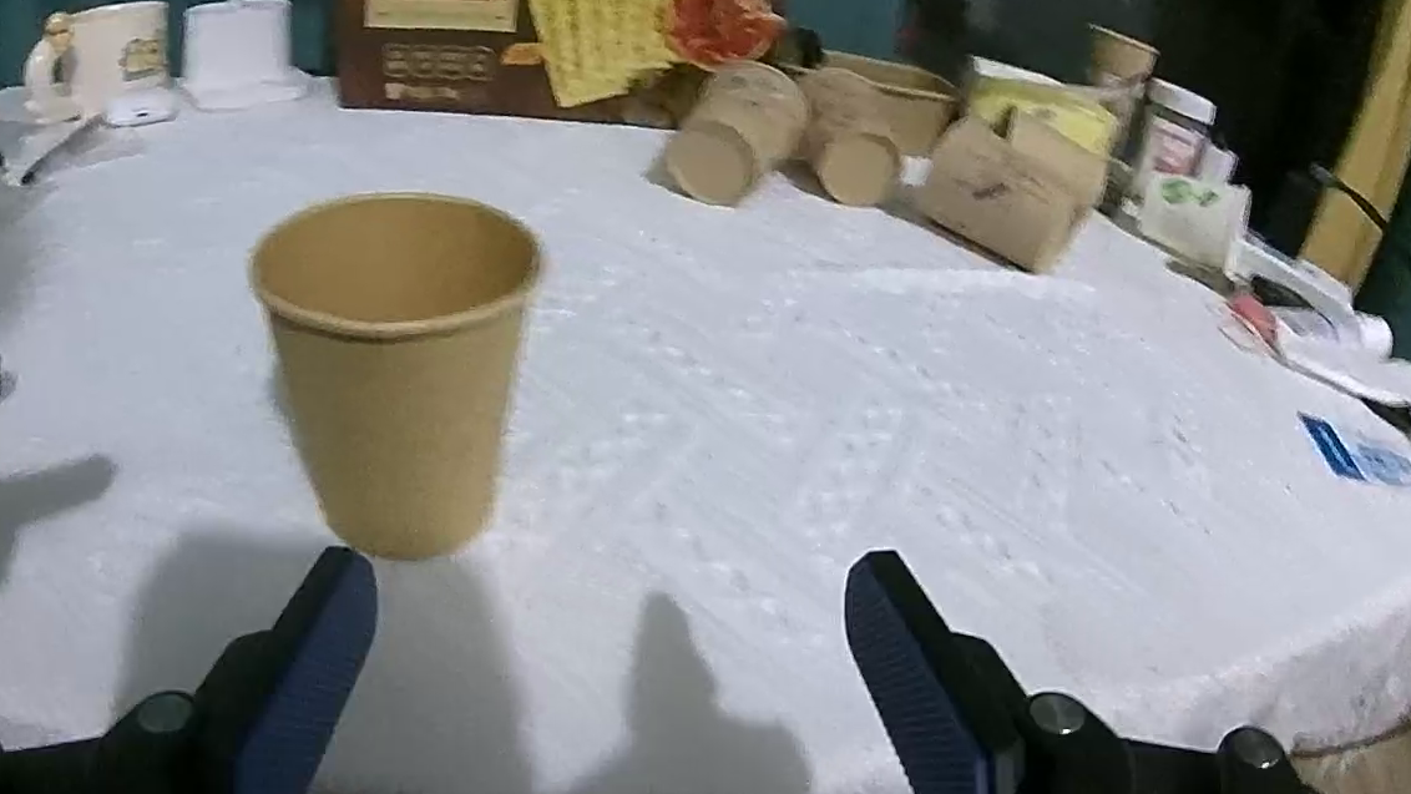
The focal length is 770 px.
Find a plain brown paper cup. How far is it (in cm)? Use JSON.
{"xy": [390, 297], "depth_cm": 21.1}
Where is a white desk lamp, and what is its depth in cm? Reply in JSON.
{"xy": [237, 44], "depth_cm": 53.1}
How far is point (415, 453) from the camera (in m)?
0.174
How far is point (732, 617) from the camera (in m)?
0.193
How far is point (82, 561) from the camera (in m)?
0.175
